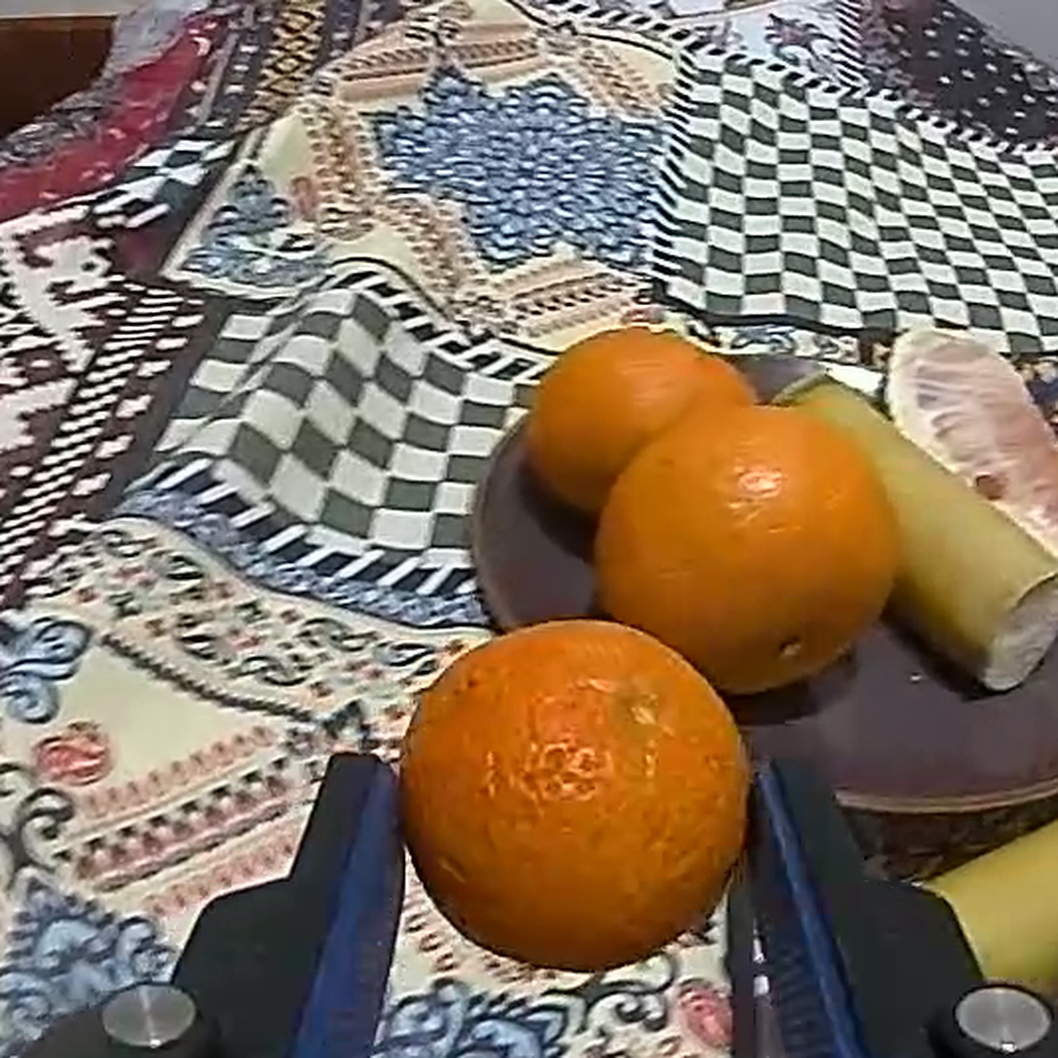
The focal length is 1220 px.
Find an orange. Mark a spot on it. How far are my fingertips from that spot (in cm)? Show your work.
Where the fingertips would meet: pixel (581, 797), depth ≈ 13.1 cm
Orange: pixel (574, 772), depth ≈ 11.0 cm
Forward = object depth − fingertip depth = 11.0 − 13.1 = -2.1 cm
Right of the fingertips ≈ -0.1 cm
Down from the fingertips ≈ -0.8 cm
Distance = √(forward² + right² + down²) = √((-2.1)² + (-0.1)² + (-0.8)²) = 2.2 cm
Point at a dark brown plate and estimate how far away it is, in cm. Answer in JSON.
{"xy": [892, 726], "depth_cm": 27.9}
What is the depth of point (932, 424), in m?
0.354
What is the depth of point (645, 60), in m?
0.546
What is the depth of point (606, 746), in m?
0.112
